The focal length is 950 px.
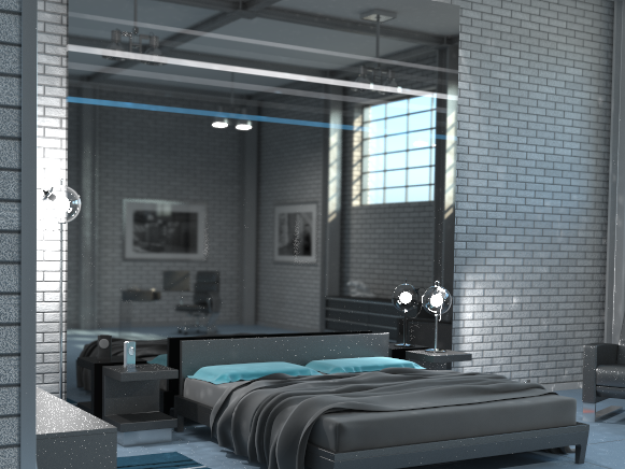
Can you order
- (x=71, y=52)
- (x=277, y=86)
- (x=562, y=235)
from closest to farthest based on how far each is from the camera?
(x=71, y=52), (x=277, y=86), (x=562, y=235)

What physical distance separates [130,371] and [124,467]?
87 cm

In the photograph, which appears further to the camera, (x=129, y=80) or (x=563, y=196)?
(x=563, y=196)

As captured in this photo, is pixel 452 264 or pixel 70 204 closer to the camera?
pixel 70 204

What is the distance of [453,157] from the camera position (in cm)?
839

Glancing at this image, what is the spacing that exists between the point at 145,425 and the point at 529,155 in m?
4.59

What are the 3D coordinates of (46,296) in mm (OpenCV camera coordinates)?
(-1859, 438, 6779)

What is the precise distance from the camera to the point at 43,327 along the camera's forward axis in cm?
677

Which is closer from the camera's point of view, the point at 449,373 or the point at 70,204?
the point at 70,204

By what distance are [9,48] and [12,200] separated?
1.14ft

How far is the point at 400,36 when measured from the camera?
8.12 m

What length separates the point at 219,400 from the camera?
622 cm

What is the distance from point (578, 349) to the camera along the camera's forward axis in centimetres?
937

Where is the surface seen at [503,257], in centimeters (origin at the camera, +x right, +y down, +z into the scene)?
(180, 22, 888)

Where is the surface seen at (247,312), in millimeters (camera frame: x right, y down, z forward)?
(-498, 605, 7389)

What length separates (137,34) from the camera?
6.97 metres

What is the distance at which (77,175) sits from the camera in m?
6.75

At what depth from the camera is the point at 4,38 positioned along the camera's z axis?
226cm

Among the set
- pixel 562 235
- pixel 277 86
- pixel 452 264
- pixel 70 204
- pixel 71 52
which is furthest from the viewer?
pixel 562 235

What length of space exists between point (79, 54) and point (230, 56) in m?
1.15

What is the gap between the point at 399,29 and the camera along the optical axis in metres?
8.11

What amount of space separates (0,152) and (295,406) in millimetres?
3558

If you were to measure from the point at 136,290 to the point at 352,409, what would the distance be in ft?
7.19
